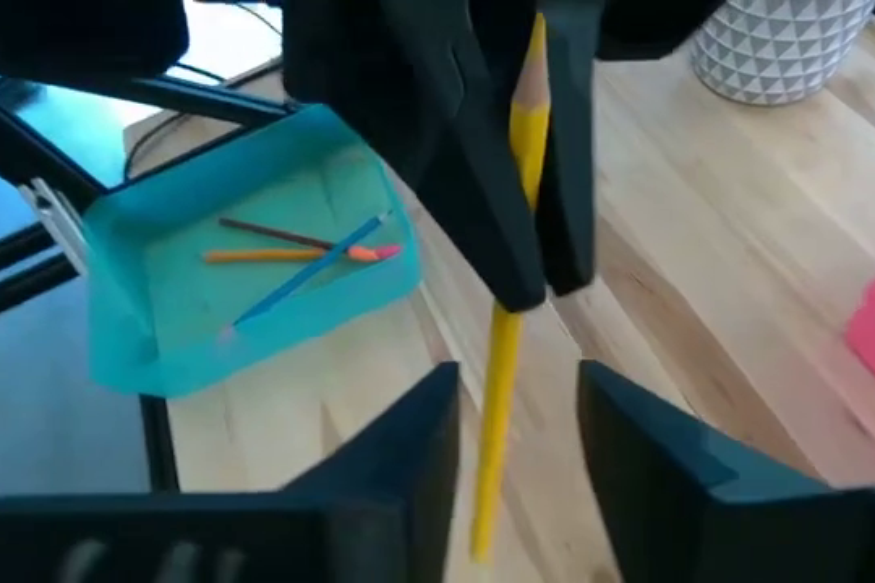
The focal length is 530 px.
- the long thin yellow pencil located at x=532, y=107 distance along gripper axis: 0.5 cm
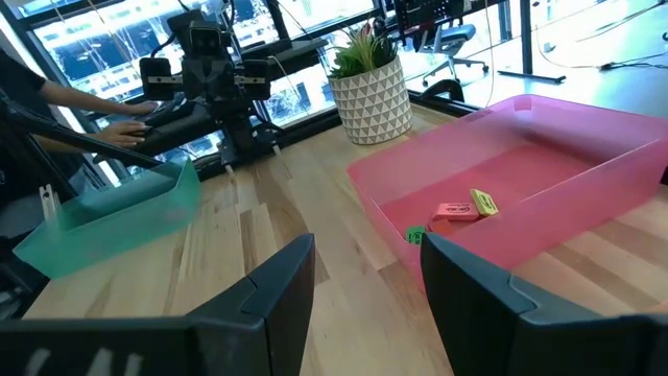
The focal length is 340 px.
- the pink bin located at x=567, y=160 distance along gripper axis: 28.6 cm
